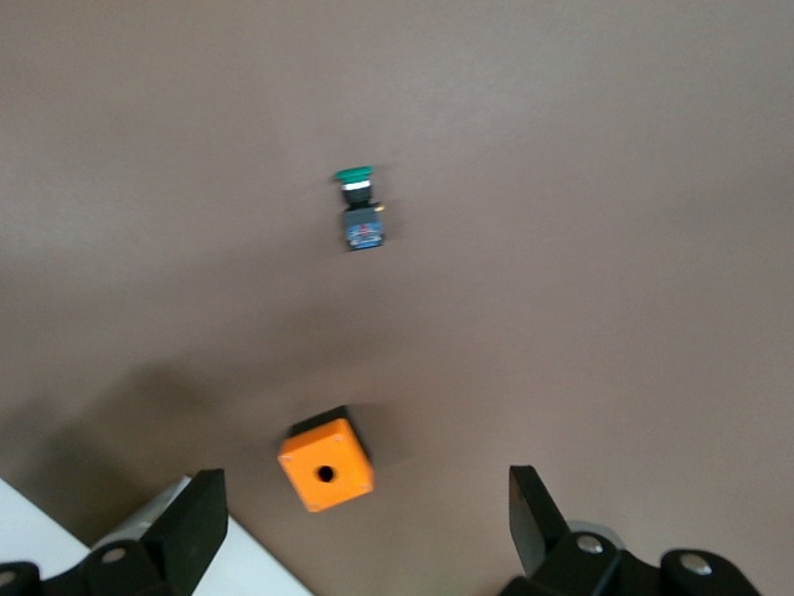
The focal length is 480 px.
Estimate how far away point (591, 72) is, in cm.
46.5
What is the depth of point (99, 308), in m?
0.515
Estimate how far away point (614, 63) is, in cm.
46.3
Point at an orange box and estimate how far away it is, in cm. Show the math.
Position in the image: (324, 460)
Endpoints: (307, 419), (340, 502)
Span in pixels = √((340 − 307)² + (502 − 419)²) = 89 px
True span ≈ 9.8 cm
Depth = focal length × true span / span in pixels = 480 × 9.8 / 89 = 52.9 cm
